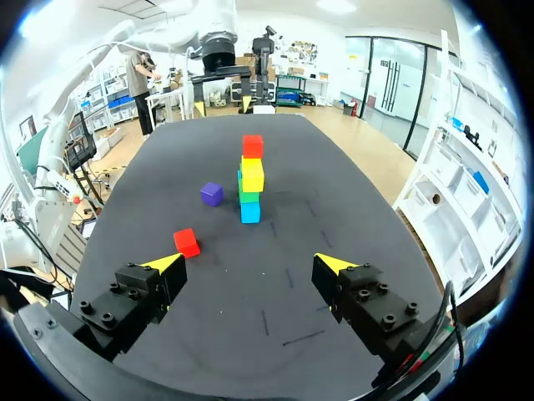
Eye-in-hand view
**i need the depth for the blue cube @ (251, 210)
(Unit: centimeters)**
~28.7 cm

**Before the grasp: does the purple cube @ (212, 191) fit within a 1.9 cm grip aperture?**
no

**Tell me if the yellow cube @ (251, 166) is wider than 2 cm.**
yes

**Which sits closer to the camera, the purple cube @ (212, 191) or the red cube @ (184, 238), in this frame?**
the red cube

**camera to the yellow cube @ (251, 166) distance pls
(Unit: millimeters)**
~265 mm

